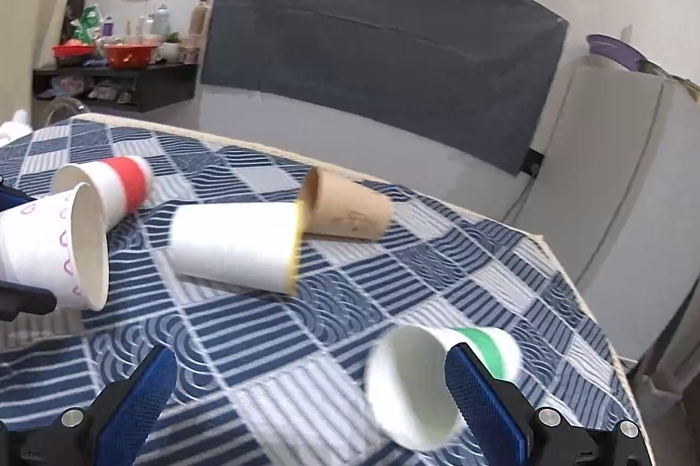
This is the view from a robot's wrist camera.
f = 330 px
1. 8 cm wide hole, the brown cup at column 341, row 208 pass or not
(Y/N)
Y
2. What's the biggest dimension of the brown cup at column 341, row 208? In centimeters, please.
10.2
